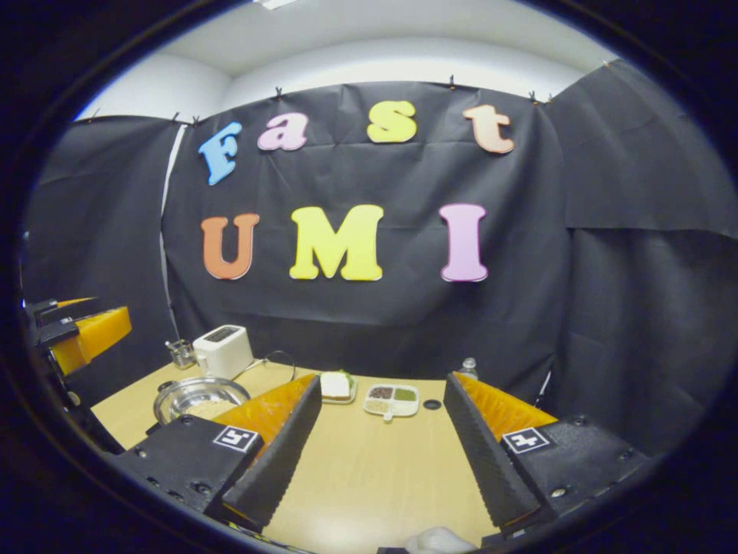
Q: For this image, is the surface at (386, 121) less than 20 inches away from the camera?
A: no
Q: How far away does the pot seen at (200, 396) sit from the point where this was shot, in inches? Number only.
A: 19.8
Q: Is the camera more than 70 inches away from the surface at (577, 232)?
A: no
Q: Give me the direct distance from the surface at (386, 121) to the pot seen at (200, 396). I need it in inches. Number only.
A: 51.1
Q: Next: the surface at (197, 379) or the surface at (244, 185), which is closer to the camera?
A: surface at (197, 379)
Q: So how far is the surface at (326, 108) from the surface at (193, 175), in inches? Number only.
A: 27.2
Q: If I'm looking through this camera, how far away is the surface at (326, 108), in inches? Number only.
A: 34.1
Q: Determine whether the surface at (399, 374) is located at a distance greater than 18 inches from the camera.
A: yes
